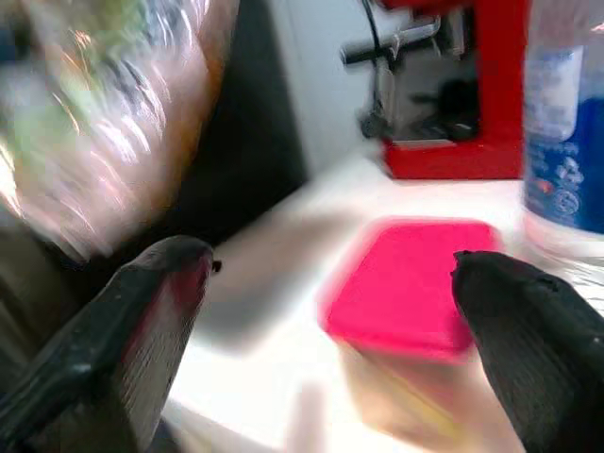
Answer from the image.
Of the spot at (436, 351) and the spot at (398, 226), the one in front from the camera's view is the spot at (436, 351).
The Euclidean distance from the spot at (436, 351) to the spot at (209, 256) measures 80mm.
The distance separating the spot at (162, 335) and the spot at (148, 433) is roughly 18mm.
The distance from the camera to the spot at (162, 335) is 70mm.
